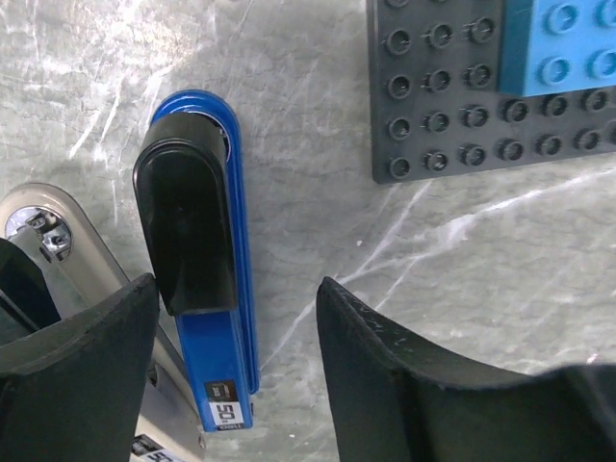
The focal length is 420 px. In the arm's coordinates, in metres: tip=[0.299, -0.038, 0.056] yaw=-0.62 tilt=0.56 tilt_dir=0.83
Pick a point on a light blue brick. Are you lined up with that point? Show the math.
Light blue brick: pixel (565, 45)
Where the gripper would land: (237, 282)
Offset right in the image ~ 0.112 m
Offset up in the image ~ 0.081 m
Image right, in the arm's axes = (cos(yaw), sin(yaw)) = (cos(-0.62), sin(-0.62)) = (0.814, -0.581)
Image up, in the arm's axes = (-sin(yaw), cos(yaw)) = (0.581, 0.814)
Move = offset right * image right + offset up * image up = 0.112 * (0.814, -0.581) + 0.081 * (0.581, 0.814) = (0.138, 0.001) m
Target = tip + move = (0.299, -0.038) + (0.138, 0.001) = (0.437, -0.037) m
Distance to move = sqrt(0.138**2 + 0.001**2) = 0.138 m
Lined up (within 0.02 m)? 0.138 >= 0.02, so no
